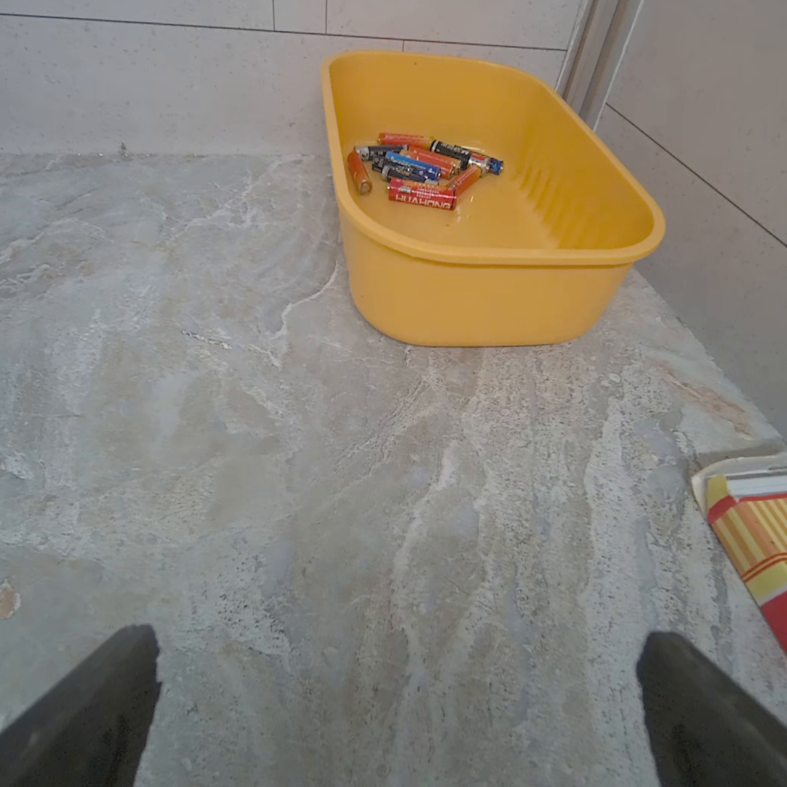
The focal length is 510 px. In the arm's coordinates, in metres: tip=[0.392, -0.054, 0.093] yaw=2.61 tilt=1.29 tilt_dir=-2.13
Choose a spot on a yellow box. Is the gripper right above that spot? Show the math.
Yellow box: at (505, 270)
Going straight down, the gripper lands at: (372, 766)
Error right in the image ≈ 0.052 m
Error up in the image ≈ 0.164 m
Image right, in the arm's axes = (cos(yaw), sin(yaw)) = (cos(2.61), sin(2.61)) = (-0.862, 0.507)
Image up, in the arm's axes = (-sin(yaw), cos(yaw)) = (-0.507, -0.862)
Move = error right * image right + error up * image up = 0.052 * (-0.862, 0.507) + 0.164 * (-0.507, -0.862) = (-0.128, -0.115) m
Target = tip + move = (0.392, -0.054) + (-0.128, -0.115) = (0.264, -0.169) m
Length of the move = sqrt((-0.128)^2 + (-0.115)^2) = 0.172 m
Lined up (within 0.02 m)? 0.172 >= 0.02, so no
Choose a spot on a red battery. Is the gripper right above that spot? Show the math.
Red battery: at (405, 192)
Going straight down, the gripper lands at: (372, 766)
Error right in the image ≈ 0.011 m
Error up in the image ≈ 0.315 m
Image right, in the arm's axes = (cos(yaw), sin(yaw)) = (cos(2.61), sin(2.61)) = (-0.862, 0.507)
Image up, in the arm's axes = (-sin(yaw), cos(yaw)) = (-0.507, -0.862)
Move = error right * image right + error up * image up = 0.011 * (-0.862, 0.507) + 0.315 * (-0.507, -0.862) = (-0.169, -0.266) m
Target = tip + move = (0.392, -0.054) + (-0.169, -0.266) = (0.223, -0.320) m
Length of the move = sqrt((-0.169)^2 + (-0.266)^2) = 0.315 m
Lined up (within 0.02 m)? 0.315 >= 0.02, so no
